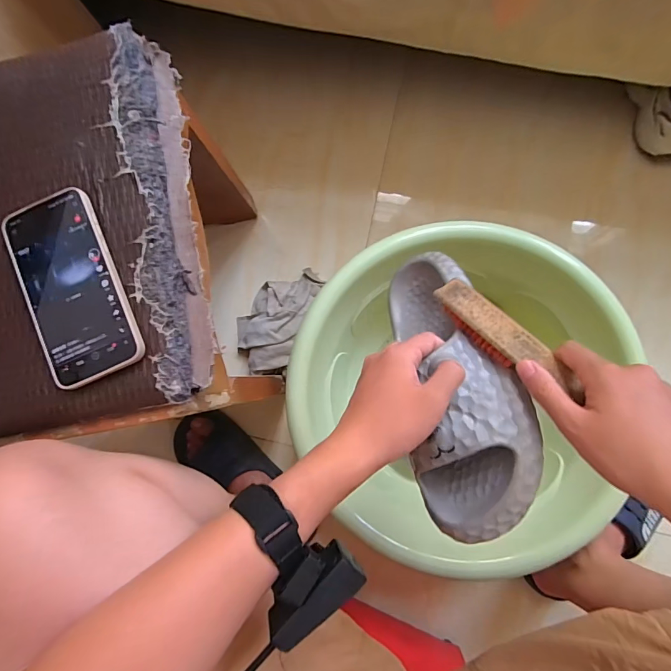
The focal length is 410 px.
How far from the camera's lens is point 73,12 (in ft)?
2.16

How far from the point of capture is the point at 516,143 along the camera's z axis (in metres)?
0.76

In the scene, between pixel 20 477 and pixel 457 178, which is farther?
pixel 457 178

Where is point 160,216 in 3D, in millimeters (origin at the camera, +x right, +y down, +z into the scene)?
(-159, -108, 370)

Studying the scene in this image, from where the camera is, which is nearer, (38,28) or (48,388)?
(48,388)

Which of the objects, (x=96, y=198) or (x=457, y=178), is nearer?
(x=96, y=198)

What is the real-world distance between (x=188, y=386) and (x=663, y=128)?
853 mm

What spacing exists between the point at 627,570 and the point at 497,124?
0.75 meters

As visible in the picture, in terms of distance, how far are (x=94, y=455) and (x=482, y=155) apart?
780mm

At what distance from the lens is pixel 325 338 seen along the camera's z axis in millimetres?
597

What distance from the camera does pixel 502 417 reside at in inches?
13.10

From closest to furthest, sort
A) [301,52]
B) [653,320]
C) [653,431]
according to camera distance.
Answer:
[653,431], [653,320], [301,52]

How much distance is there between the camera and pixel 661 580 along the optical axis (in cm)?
48.0

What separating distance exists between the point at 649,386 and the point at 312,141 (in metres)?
0.72

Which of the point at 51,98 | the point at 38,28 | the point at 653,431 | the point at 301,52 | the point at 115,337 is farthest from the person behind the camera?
the point at 301,52

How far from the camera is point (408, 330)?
0.46 metres

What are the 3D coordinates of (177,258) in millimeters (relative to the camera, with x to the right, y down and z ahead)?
(-147, -72, 379)

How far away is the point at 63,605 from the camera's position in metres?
0.25

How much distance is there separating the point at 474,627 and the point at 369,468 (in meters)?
0.60

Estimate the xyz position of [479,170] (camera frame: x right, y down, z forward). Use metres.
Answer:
(0.271, -0.311, 0.769)

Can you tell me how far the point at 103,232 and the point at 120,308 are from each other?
0.08 metres

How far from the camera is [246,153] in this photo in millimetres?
817

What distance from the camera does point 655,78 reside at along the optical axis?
0.66 m
